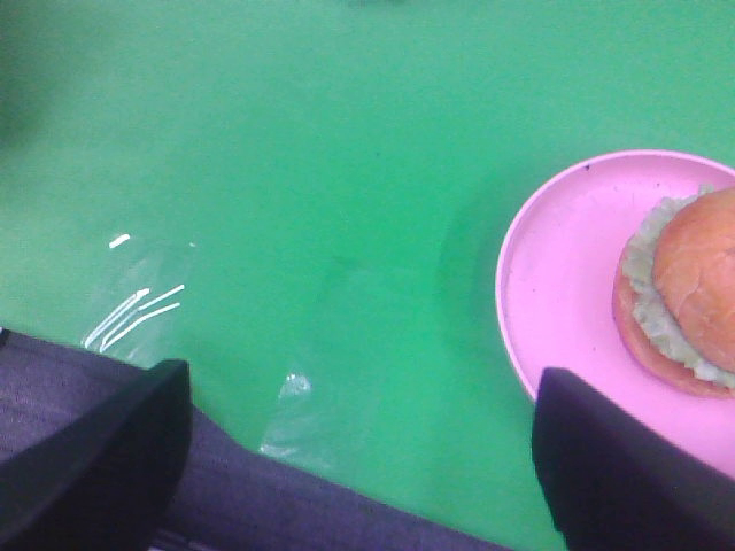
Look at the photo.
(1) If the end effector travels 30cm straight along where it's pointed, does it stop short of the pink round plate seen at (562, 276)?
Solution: No.
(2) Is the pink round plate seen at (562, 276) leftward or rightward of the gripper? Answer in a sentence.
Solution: Relative to the end effector, the pink round plate seen at (562, 276) falls on the right.
